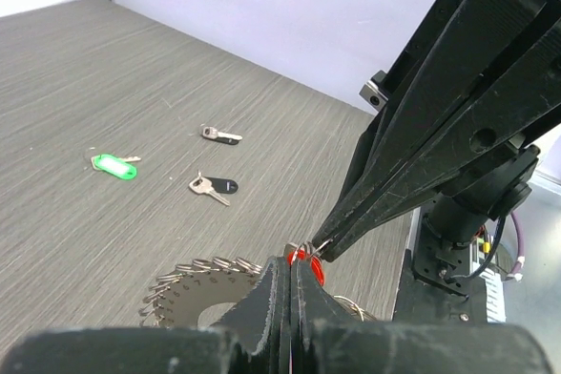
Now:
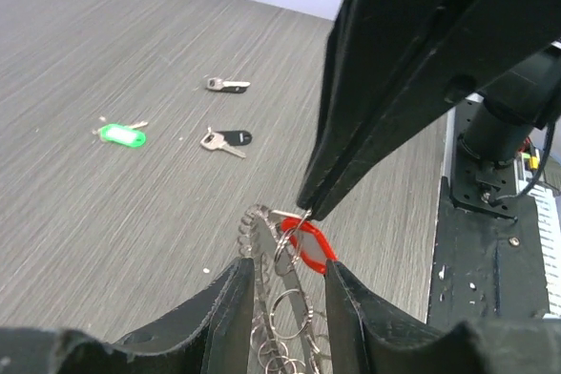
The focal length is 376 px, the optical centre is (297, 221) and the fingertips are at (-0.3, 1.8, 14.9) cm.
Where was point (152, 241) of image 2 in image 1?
[128, 273]
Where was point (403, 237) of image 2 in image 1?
[365, 300]
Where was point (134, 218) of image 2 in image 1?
[113, 248]
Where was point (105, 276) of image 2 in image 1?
[76, 301]
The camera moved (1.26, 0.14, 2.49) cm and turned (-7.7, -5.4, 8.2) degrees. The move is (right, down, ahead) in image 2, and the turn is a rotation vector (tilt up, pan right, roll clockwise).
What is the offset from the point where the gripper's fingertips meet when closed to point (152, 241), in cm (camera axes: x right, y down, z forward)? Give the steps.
Match in image 1: (128, 273)
Lens distortion: small
With the camera's turn undone = (128, 273) rotated by (7.7, 5.4, -8.2) degrees = (176, 241)
Parallax in x = 176 - 152 = 24 px
Pixels from centre = 176 - 297 = -121 px
Depth = (focal length * move right - pixels from centre * move ahead) / parallax = (376 * 1.26 - (-121) * 2.49) / 24 = (473.76 - (-301.29)) / 24 = 775.05 / 24 = 32.3 cm
Right of the camera: about -12.6 cm
Down from the camera: about 1.8 cm
Offset = (right, down, depth) - fingertips = (-12.6, 1.8, 32.3) - (-0.3, 1.8, 14.9) = (-12.3, 0.0, 17.4) cm
Between the fingers? no
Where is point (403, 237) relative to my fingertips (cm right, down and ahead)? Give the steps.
Match in image 1: (365, 300)
Lens distortion: small
With the camera's turn undone = (365, 300) rotated by (7.7, 5.4, -8.2) degrees = (408, 237)
Parallax in x = 408 - 403 = 5 px, too small to triangulate
Depth: about 36.1 cm
Right of the camera = (x - centre x) * depth / focal length = (403 - 297) * 36.1 / 376 = 10.2 cm
Down from the camera = (y - centre y) * depth / focal length = (237 - 221) * 36.1 / 376 = 1.5 cm
Offset = (right, down, depth) - fingertips = (10.2, 1.5, 36.1) - (-0.3, 1.8, 14.9) = (10.5, -0.3, 21.2) cm
Between the fingers? no
